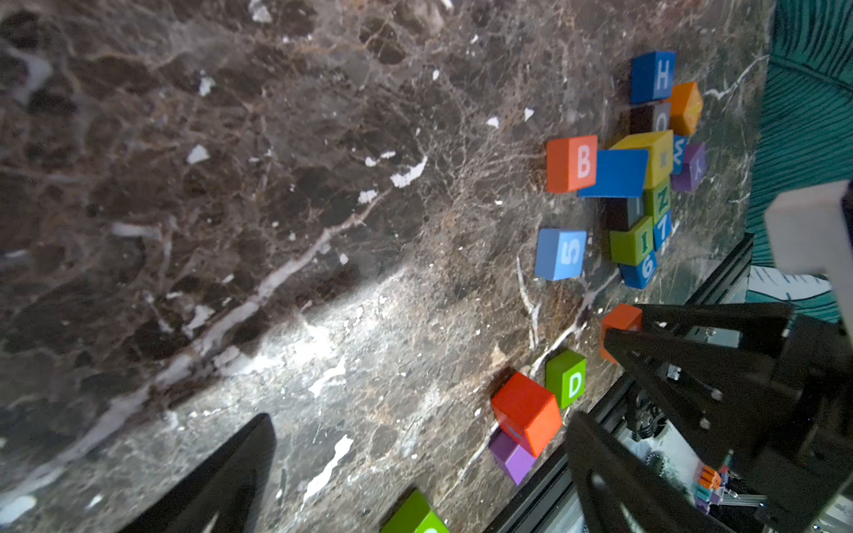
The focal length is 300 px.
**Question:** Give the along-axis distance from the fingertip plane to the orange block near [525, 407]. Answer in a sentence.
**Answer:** In the gripper's forward direction, the gap from the tips to the orange block near [525, 407] measures 6.3cm.

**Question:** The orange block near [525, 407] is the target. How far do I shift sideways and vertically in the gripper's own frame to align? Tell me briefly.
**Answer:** Shift 6.5cm to the right and 7.1cm down.

